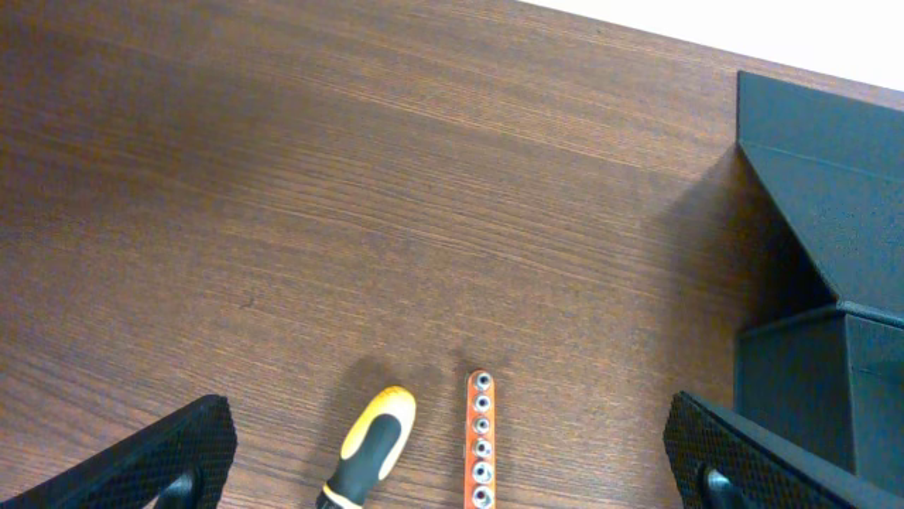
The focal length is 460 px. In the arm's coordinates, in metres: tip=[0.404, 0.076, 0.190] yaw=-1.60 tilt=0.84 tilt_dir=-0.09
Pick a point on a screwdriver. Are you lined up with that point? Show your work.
Screwdriver: at (382, 430)
Spot straight below the gripper: (427, 431)
Offset right in the image: about -0.025 m
Offset up in the image: about 0.000 m
Image right, in the arm's axes = (cos(yaw), sin(yaw)) = (cos(-1.60), sin(-1.60)) = (-0.029, -1.000)
Image up, in the arm's axes = (-sin(yaw), cos(yaw)) = (1.000, -0.029)
Move = offset right * image right + offset up * image up = -0.025 * (-0.029, -1.000) + 0.000 * (1.000, -0.029) = (0.001, 0.025) m
New position = tip + move = (0.404, 0.076) + (0.001, 0.025) = (0.405, 0.101) m
Length of the move = sqrt(0.001^2 + 0.025^2) = 0.025 m
Lined up (within 0.02 m)? 0.025 >= 0.02, so no
